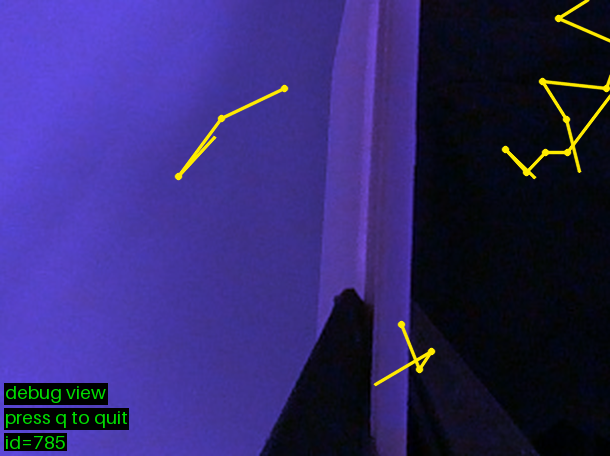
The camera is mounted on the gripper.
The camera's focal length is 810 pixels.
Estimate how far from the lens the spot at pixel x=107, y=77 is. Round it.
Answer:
12 in
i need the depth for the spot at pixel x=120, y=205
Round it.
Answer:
12 in
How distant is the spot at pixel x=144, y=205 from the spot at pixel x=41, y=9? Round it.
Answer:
4 in
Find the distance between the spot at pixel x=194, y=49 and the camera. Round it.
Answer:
12 in
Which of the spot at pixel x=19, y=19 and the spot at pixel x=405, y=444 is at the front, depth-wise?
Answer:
The spot at pixel x=405, y=444
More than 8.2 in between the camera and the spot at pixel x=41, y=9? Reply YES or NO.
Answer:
YES
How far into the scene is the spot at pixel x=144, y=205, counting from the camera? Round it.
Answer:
12 in
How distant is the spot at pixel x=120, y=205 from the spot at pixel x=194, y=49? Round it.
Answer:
3 in
